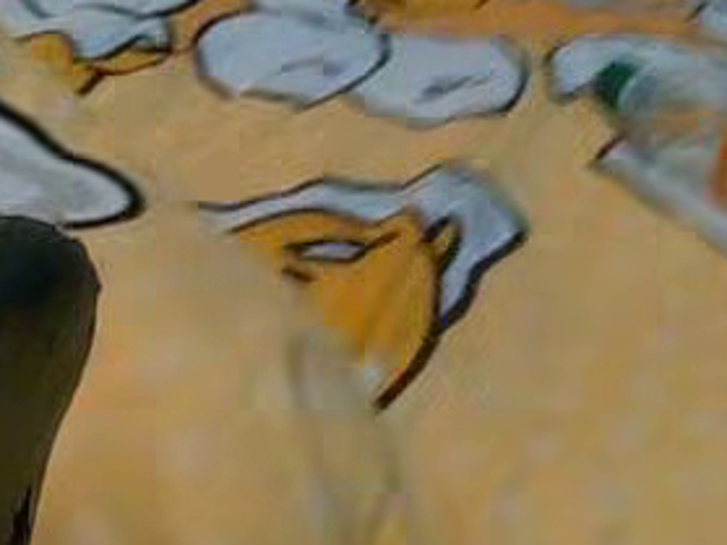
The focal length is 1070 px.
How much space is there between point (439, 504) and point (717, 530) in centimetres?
8.0

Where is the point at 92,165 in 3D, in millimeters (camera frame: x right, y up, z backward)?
(-83, 32, -320)

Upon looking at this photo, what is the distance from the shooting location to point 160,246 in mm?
289

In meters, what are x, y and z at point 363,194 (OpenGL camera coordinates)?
(0.000, 0.030, -0.417)

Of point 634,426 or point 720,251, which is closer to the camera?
point 634,426

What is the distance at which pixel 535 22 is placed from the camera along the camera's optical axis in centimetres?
62.9

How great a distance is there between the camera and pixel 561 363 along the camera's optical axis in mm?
351

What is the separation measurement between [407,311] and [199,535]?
0.504ft

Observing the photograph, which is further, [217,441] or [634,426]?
[634,426]

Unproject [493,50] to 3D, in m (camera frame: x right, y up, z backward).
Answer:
(0.071, 0.121, -0.577)

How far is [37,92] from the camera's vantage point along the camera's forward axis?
0.34 metres

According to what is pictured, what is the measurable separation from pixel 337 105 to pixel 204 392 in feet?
0.91

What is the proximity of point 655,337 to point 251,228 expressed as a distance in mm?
146

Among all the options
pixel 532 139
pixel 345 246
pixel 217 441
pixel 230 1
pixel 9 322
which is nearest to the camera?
pixel 9 322

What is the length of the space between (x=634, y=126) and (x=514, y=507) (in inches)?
10.00

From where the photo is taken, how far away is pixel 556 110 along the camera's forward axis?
50.9 cm

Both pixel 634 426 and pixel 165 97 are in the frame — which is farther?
pixel 165 97

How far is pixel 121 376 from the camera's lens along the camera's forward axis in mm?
239

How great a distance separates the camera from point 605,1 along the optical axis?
68.6 centimetres

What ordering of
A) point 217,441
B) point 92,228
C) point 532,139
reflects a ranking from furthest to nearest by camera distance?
point 532,139
point 92,228
point 217,441

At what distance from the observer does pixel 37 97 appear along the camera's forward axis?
1.108ft

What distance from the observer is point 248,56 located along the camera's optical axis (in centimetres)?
54.1

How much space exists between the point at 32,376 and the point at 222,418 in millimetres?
148
